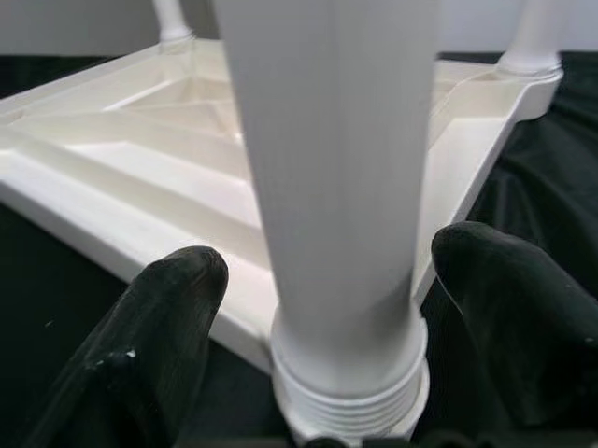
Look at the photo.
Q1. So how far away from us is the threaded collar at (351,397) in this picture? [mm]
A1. 92mm.

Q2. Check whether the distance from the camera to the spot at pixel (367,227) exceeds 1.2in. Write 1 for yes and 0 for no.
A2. 1

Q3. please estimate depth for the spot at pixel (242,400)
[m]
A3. 0.136m.

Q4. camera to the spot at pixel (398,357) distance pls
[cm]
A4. 9.2cm.

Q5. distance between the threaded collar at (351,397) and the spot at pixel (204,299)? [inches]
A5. 1.7in.

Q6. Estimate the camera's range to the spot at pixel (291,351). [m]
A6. 0.095m.

